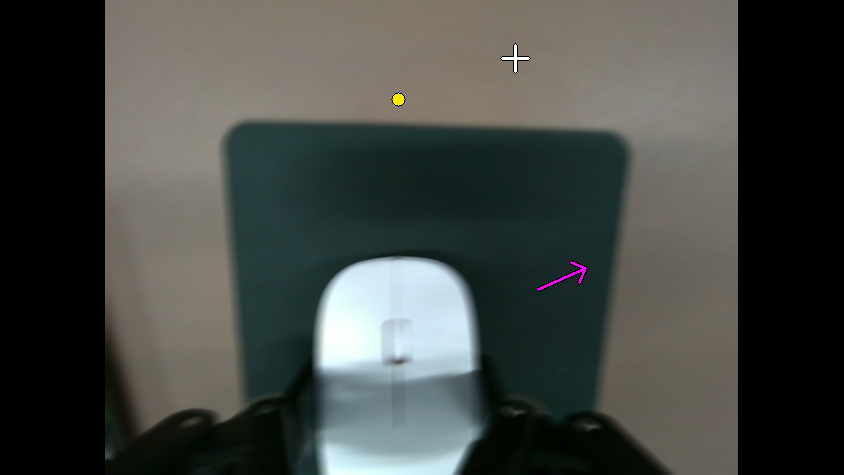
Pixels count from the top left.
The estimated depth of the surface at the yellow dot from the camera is 15.2 cm.
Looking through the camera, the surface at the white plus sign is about 15.3 cm away.
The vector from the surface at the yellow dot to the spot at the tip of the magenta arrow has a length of 10.9 cm.
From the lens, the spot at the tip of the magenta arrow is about 17.2 cm away.
